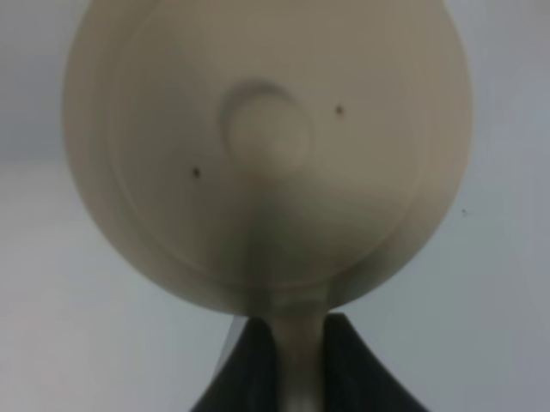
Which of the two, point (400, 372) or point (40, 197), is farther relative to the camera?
point (400, 372)

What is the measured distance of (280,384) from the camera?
0.11 metres

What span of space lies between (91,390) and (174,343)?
2.30 inches

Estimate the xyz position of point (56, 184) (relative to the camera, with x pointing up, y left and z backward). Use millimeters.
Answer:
(10, 87, -209)

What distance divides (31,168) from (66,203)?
2.5cm

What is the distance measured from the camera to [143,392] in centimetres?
30.8

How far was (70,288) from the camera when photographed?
24.7 centimetres

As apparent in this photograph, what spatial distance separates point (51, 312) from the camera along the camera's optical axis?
0.811ft

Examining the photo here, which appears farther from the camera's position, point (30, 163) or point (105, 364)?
point (105, 364)

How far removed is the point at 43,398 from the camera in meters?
0.28

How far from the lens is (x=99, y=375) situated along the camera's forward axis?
295 millimetres

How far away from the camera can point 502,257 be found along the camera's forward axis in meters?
0.29

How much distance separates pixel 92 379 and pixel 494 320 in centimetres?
23.6

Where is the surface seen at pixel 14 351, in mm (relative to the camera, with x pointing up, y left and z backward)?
(-66, 120, -243)

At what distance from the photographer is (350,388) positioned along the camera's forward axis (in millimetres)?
86

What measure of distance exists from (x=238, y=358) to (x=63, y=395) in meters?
0.23

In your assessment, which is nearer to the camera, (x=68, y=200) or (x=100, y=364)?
(x=68, y=200)
